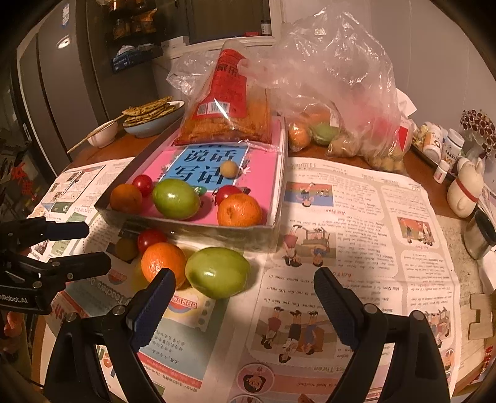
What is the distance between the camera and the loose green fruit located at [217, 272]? Close to 13.2 cm.
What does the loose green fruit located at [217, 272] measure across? 4.9 cm
